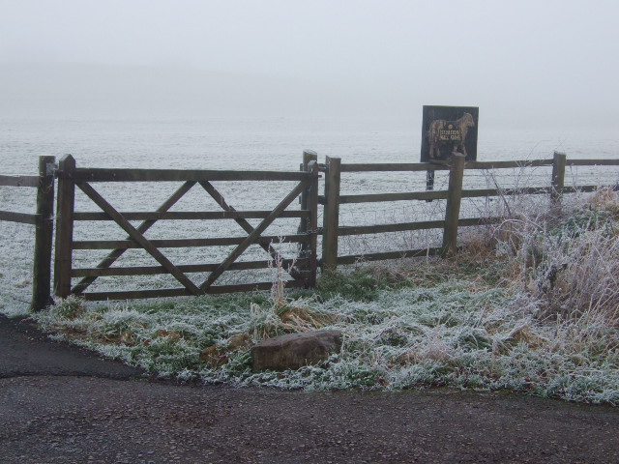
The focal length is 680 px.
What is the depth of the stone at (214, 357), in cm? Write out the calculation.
Opposite edges: (200, 357), (228, 357)
True span: about 26.2 cm
Span in pixels = 228 - 200 = 28 px
Distance = focal length * true span / span in pixels = 680 * 26.2 / 28 = 636.3 cm
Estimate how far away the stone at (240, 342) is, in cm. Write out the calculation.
Opposite edges: (227, 346), (250, 341)
True span: about 22.6 cm
Span in pixels = sqrt((250 - 227)^2 + (346 - 341)^2) = 24 px
Distance = focal length * true span / span in pixels = 680 * 22.6 / 24 = 640.3 cm
